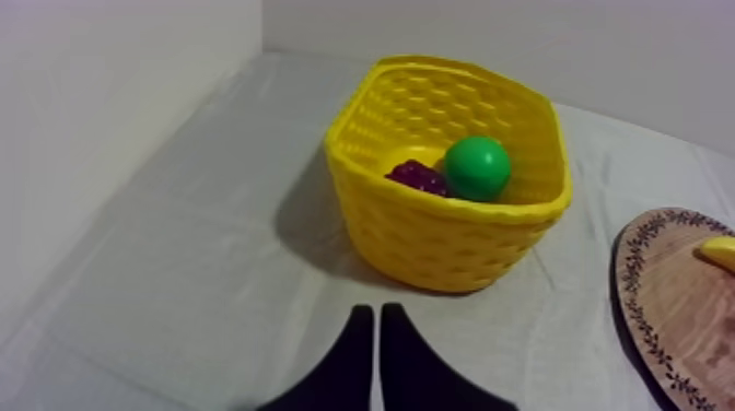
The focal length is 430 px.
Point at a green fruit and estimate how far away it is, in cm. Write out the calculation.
Location: (476, 159)
Edges: (444, 169), (510, 169)
Size in the image = 510 - 444 = 66 px
True size: about 6.9 cm
Distance = focal length * true size / size in the image = 430 * 6.9 / 66 = 45.0 cm
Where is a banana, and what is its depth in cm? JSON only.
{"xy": [718, 247], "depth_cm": 36.5}
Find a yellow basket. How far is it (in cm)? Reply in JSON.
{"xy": [442, 243], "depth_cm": 30.1}
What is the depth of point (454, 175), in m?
0.419
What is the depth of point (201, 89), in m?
0.575
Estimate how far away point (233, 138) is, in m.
0.516
